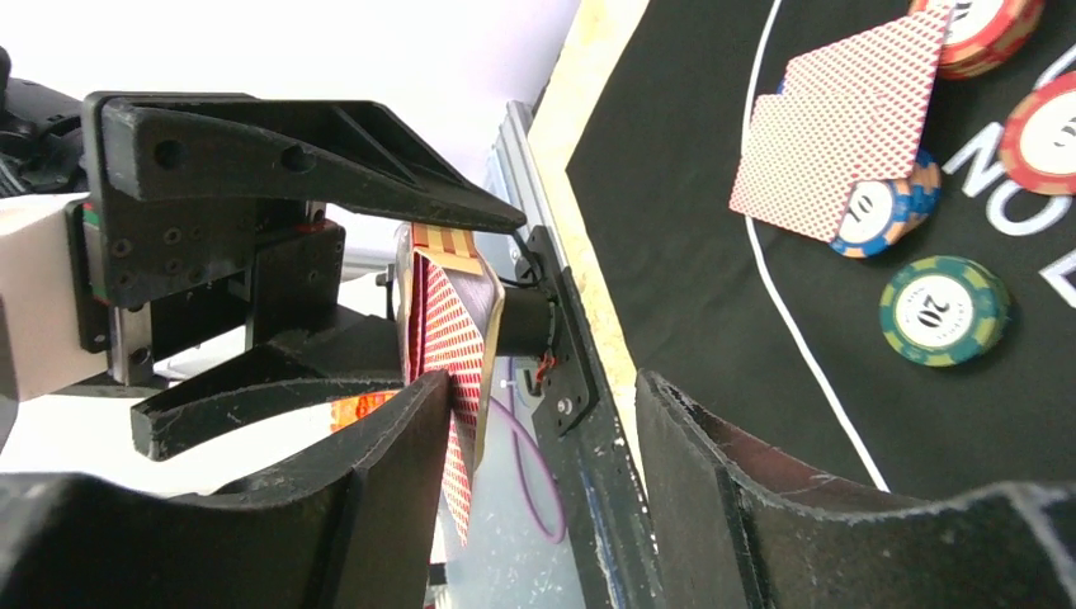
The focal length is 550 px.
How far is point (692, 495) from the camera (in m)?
0.09
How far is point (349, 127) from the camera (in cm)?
19.5
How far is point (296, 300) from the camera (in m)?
0.23
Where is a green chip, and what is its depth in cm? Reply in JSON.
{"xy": [943, 297], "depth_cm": 19.8}
